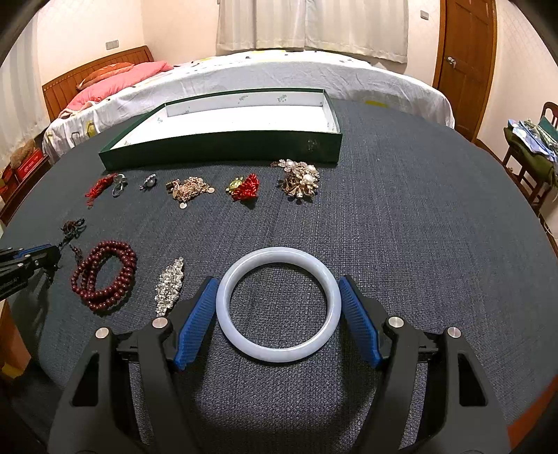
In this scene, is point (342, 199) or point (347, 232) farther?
point (342, 199)

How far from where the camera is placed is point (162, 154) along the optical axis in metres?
0.22

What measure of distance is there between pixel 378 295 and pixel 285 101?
1.164 feet

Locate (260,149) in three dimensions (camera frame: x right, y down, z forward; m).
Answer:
(-0.019, -0.076, 0.207)

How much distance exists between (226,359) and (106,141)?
1.822 ft

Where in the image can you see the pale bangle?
[278, 303]

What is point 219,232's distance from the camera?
0.514 ft

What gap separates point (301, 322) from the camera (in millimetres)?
110

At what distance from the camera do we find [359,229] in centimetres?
15.3

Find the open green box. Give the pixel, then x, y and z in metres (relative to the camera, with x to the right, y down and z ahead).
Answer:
(223,148), at (-0.058, -0.079, 0.209)

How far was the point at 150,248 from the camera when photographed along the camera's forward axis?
5.79 inches

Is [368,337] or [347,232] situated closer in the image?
[368,337]

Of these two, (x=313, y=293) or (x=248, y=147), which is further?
(x=248, y=147)

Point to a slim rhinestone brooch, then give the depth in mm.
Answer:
(170, 285), 120 mm

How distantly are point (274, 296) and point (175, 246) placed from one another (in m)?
0.08

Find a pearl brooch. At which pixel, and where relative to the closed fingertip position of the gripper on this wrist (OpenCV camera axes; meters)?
[301, 180], offset (0.017, -0.074, 0.047)

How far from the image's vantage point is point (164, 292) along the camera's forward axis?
0.380 ft

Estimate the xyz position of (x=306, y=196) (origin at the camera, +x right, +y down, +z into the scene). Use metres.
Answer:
(0.023, -0.025, 0.180)

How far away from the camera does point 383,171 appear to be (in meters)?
0.21

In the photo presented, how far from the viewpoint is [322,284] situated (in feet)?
0.39

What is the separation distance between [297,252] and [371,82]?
0.56 metres
